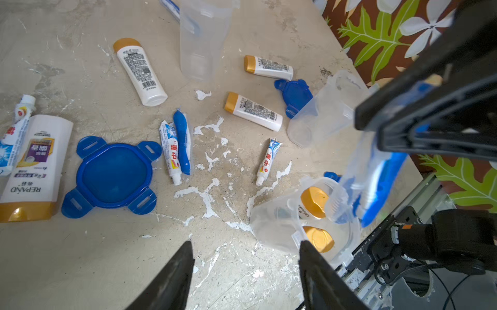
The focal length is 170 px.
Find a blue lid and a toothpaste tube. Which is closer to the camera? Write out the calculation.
Blue lid: pixel (295, 92), depth ≈ 42.7 cm
Toothpaste tube: pixel (275, 144), depth ≈ 34.2 cm
Depths: 34.2 < 42.7
Closer to the camera: toothpaste tube
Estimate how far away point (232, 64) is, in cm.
39.4
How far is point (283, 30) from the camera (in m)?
0.51
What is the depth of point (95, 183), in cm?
22.8
